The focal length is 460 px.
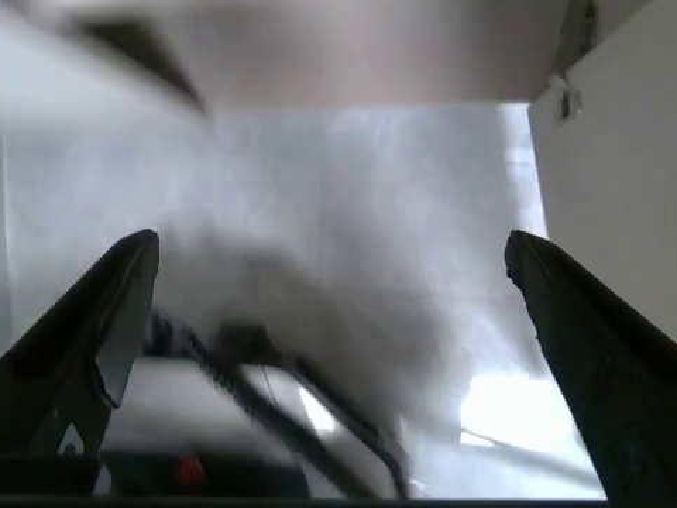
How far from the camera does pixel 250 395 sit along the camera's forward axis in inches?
18.39

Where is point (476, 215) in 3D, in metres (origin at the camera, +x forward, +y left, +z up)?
(0.637, -0.184, 0.053)

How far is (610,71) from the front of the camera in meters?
0.290

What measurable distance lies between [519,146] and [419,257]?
7.70 inches

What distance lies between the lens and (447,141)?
0.637 meters

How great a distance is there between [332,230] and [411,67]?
0.817 ft

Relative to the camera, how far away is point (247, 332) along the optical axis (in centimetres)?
70.3

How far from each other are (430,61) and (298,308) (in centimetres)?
37.7

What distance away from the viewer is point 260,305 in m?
0.698

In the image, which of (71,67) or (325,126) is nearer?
(71,67)

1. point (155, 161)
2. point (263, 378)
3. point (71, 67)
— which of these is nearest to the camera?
point (71, 67)

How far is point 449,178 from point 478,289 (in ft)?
0.515

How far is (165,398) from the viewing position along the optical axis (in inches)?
20.58

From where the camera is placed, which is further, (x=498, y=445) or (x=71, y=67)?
(x=498, y=445)

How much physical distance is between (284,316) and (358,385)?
150 millimetres

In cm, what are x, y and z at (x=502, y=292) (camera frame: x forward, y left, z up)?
(63.8, -22.0, -5.2)

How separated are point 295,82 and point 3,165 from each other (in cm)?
56.1

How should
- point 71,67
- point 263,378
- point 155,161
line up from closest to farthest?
point 71,67 → point 263,378 → point 155,161

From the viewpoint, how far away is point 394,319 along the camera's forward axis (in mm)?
664

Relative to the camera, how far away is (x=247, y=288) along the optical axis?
27.51 inches

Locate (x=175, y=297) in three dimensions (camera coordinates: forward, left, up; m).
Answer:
(0.721, 0.262, -0.069)

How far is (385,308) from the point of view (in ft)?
2.180
